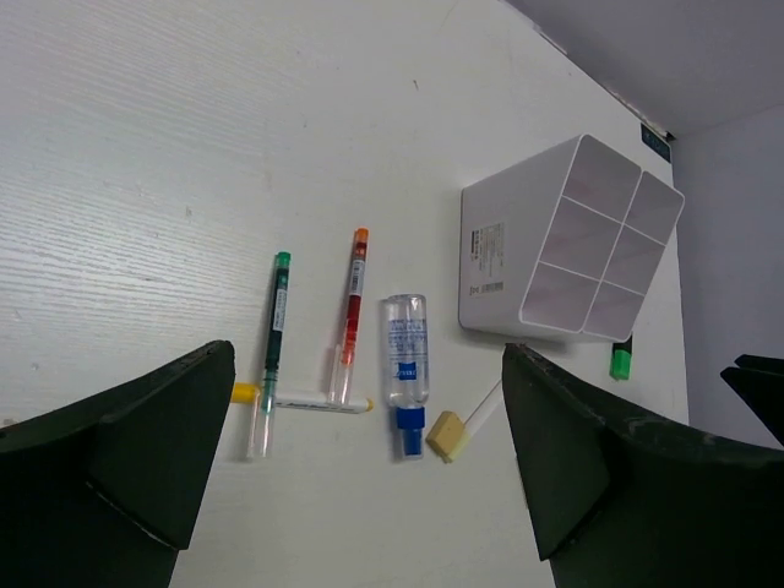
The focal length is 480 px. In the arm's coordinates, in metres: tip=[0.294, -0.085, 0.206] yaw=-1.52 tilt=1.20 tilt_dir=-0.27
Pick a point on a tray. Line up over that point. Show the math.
Tray: pixel (490, 259)
Spot straight below the gripper: (176, 373)
Offset right in the picture ≈ 0.246 m
Offset up in the picture ≈ 0.109 m
Picture right, in the arm's axes = (cos(yaw), sin(yaw)) = (cos(-1.52), sin(-1.52)) = (0.051, -0.999)
Picture up, in the arm's axes = (-sin(yaw), cos(yaw)) = (0.999, 0.051)
Move = offset right × picture right + offset up × picture up = 0.246 × (0.051, -0.999) + 0.109 × (0.999, 0.051) = (0.121, -0.240) m
Target = tip + move = (0.294, -0.085) + (0.121, -0.240) = (0.415, -0.325) m
Length of the move = √(0.121² + (-0.240)²) = 0.269 m
Lined up to begin with (within 0.02 m)? 0.269 ≥ 0.02, so no
